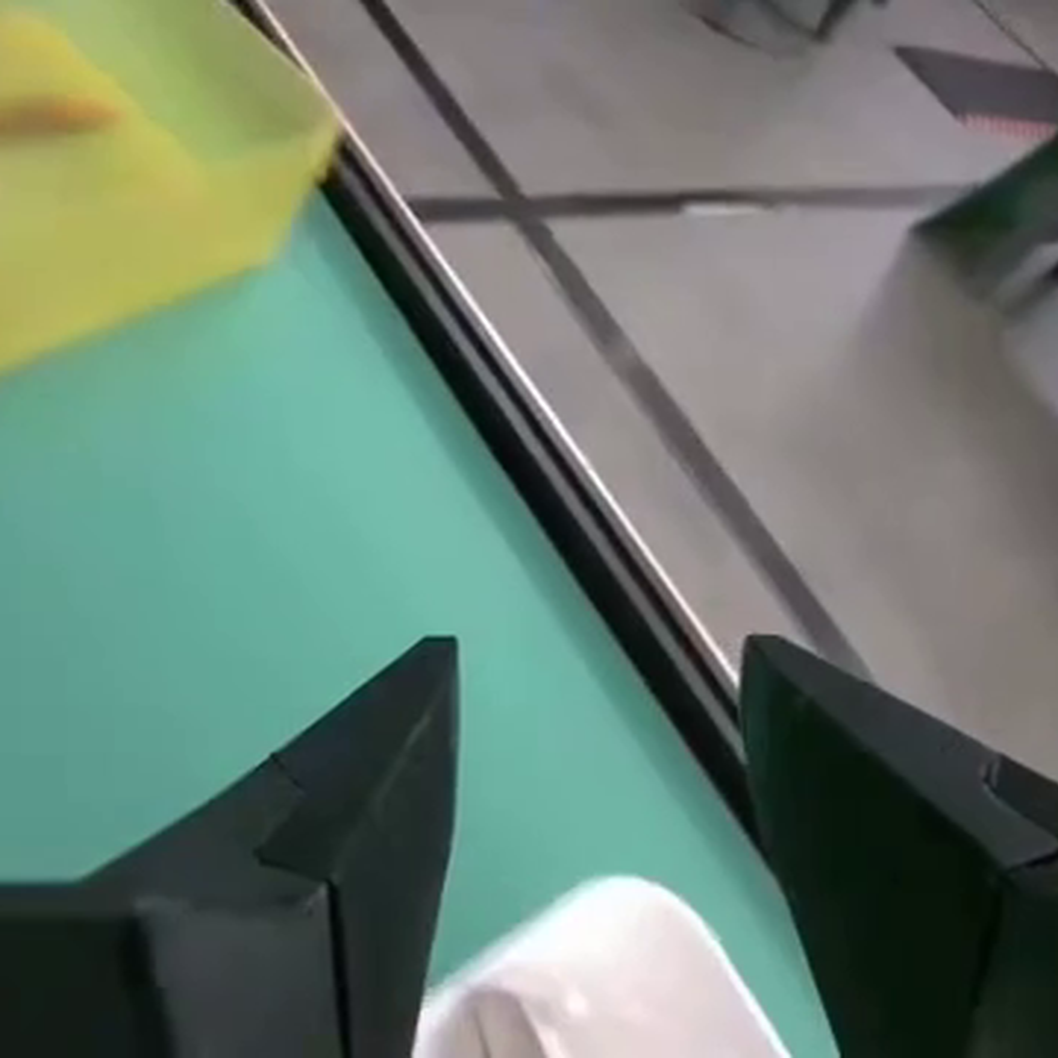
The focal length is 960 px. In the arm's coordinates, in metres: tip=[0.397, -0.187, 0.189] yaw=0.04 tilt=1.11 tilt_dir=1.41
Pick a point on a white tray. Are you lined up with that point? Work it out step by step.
White tray: at (583, 985)
Where the gripper would land, going straight down: (294, 1039)
Offset right in the picture ≈ 0.048 m
Offset up in the picture ≈ 0.000 m
Picture right, in the arm's axes = (cos(yaw), sin(yaw)) = (cos(0.04), sin(0.04)) = (0.999, 0.040)
Picture up, in the arm's axes = (-sin(yaw), cos(yaw)) = (-0.040, 0.999)
Move = offset right · picture right + offset up · picture up = 0.048 · (0.999, 0.040) + 0.000 · (-0.040, 0.999) = (0.048, 0.002) m
New position = tip + move = (0.397, -0.187) + (0.048, 0.002) = (0.445, -0.185) m
Distance to move = √(0.048² + 0.002²) = 0.048 m
Lined up (within 0.02 m)? 0.048 ≥ 0.02, so no
